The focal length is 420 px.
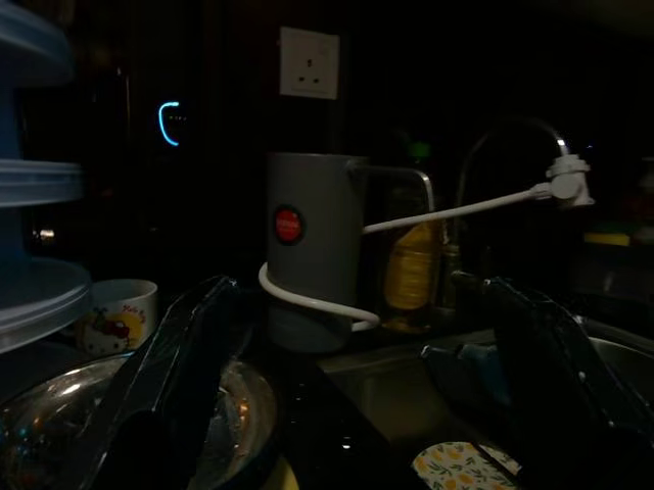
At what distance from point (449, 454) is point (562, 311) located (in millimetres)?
553

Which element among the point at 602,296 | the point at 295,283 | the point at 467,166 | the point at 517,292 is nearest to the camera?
the point at 517,292

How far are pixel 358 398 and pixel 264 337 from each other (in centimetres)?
13.9

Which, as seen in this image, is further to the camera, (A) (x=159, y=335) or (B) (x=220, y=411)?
(B) (x=220, y=411)

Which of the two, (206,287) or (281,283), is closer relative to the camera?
(206,287)

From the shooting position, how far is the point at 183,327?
79 millimetres

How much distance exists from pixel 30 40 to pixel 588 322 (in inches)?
31.46

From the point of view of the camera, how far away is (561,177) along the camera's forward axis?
46.8cm

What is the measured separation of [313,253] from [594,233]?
0.603 meters

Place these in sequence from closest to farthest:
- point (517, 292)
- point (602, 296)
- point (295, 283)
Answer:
point (517, 292) < point (295, 283) < point (602, 296)

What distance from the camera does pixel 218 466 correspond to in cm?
22.7

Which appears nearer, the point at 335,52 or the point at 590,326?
the point at 335,52

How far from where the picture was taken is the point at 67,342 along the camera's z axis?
0.428 metres

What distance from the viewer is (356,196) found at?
479mm

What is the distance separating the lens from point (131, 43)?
46.5 cm

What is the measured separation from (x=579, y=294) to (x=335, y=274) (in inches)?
22.20

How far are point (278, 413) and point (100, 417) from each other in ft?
0.703

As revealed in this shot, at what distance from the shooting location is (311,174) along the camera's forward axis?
0.456 meters

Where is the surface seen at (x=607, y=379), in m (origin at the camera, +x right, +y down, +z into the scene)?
(0.046, 0.023, 0.069)

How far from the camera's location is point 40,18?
0.287 m

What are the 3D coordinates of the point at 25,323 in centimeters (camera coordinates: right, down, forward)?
(-21.2, 5.8, 28.6)

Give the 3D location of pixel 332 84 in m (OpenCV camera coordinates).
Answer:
(0.002, -0.210, 0.562)

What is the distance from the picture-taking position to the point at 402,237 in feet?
1.904
